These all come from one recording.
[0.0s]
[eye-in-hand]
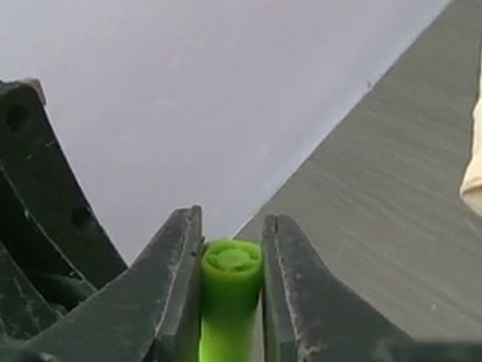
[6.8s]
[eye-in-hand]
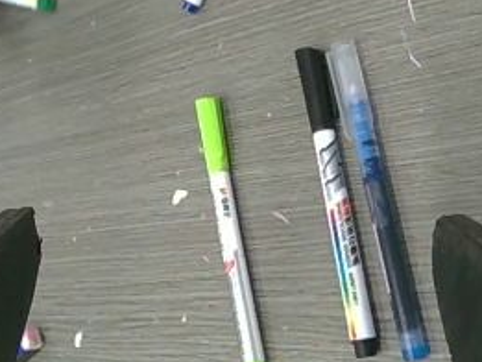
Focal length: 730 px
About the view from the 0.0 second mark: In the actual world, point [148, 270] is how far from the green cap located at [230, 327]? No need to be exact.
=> 4 cm
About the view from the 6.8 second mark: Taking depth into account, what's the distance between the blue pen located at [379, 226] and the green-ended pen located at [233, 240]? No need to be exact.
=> 8 cm
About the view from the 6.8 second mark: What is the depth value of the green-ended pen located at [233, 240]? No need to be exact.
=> 35 cm
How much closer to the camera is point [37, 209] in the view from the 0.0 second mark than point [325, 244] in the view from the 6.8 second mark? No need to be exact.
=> 14 cm
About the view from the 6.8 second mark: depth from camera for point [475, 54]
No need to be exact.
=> 30 cm
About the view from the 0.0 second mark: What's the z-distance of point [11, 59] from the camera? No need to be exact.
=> 71 cm
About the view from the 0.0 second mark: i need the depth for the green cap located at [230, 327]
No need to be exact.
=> 15 cm
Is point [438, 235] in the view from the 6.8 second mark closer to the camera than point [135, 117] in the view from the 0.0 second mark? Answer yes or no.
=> Yes
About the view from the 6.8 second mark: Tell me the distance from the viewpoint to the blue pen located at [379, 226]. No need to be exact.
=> 31 cm
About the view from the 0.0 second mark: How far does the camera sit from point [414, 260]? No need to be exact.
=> 64 cm
